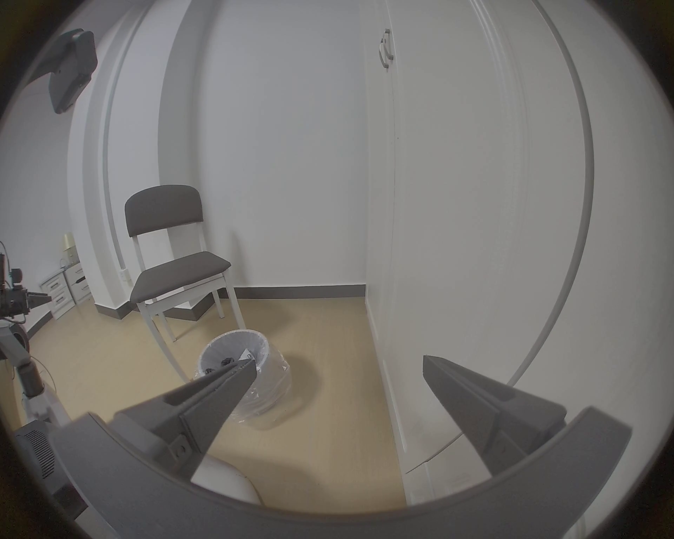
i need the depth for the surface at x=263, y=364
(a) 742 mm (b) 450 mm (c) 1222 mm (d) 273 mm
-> (b) 450 mm
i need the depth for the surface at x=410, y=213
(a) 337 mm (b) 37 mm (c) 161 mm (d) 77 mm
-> (a) 337 mm
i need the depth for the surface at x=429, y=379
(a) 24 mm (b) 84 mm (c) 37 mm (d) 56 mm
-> (b) 84 mm
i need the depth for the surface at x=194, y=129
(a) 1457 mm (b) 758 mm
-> (b) 758 mm
